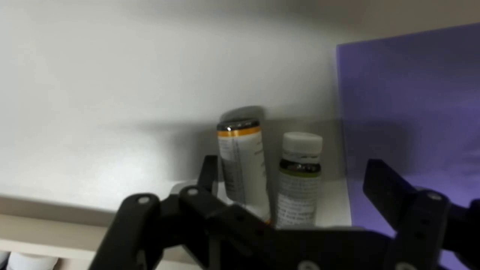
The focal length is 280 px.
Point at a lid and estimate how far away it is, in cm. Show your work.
Pixel: (302, 143)
Endpoints: (282, 141), (322, 144)
Span in the image = √((322 - 282)² + (144 - 141)²) = 40 px
Real span ≈ 2.2 cm
Depth = focal length · real span / span in the image = 280 · 2.2 / 40 = 15.4 cm
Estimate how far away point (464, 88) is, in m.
0.175
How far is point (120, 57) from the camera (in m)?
0.151
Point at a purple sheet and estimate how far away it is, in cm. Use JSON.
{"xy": [409, 75], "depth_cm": 17.0}
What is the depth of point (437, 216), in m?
0.095
